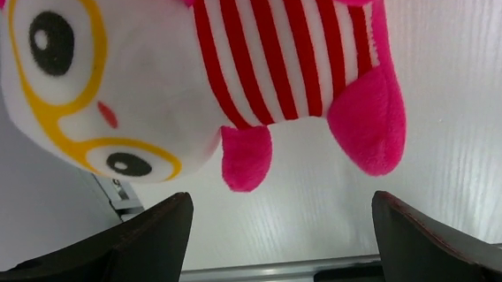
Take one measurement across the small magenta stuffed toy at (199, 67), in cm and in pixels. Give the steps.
Actual size ≈ 16.7 cm
Opposite edges: (2, 67), (392, 67)
Size in the image = 392 - 2 = 390 px
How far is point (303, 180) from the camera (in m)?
0.262
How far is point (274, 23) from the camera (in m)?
0.132
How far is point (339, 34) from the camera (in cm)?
13.9
